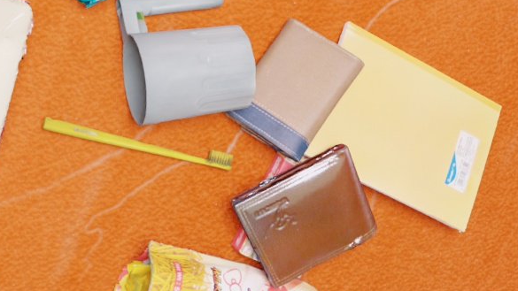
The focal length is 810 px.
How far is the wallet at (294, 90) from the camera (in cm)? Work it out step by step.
Edge pixels: (327, 39), (260, 140)
Real size across the line of sight ~ 11.6 cm
Size in pixels = sqrt((327 - 260)**2 + (140 - 39)**2) = 121 px
Depth = focal length * real size / size in pixels = 810 * 11.6 / 121 = 77.7 cm
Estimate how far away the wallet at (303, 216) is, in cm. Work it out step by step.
Edge pixels: (250, 242), (362, 185)
Real size across the line of sight ~ 12.1 cm
Size in pixels = sqrt((362 - 250)**2 + (242 - 185)**2) = 126 px
Depth = focal length * real size / size in pixels = 810 * 12.1 / 126 = 77.8 cm
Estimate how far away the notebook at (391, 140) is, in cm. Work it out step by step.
Edge pixels: (338, 43), (498, 123)
Real size across the line of sight ~ 18.0 cm
Size in pixels = sqrt((498 - 338)**2 + (123 - 43)**2) = 179 px
Depth = focal length * real size / size in pixels = 810 * 18.0 / 179 = 81.5 cm
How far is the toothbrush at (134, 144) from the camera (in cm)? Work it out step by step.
Edge pixels: (43, 122), (231, 162)
Real size across the line of sight ~ 18.3 cm
Size in pixels = sqrt((231 - 43)**2 + (162 - 122)**2) = 192 px
Depth = focal length * real size / size in pixels = 810 * 18.3 / 192 = 77.2 cm
